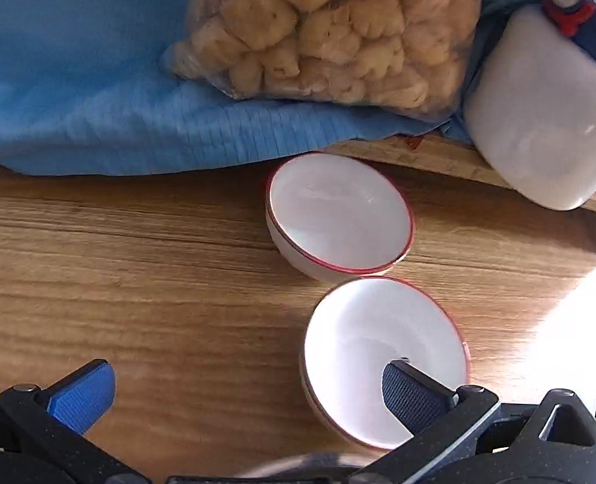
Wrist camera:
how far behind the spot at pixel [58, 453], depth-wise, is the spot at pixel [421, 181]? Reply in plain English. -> Just about 25.3 cm.
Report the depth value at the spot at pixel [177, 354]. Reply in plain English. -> Depth: 19.1 cm.
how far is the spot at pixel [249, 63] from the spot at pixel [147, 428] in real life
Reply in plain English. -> Straight line: 17.9 cm.
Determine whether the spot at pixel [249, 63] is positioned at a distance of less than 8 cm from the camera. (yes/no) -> no
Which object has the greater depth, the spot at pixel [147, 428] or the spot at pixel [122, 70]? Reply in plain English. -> the spot at pixel [122, 70]
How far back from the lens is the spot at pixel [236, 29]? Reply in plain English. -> 17.6 cm or so.
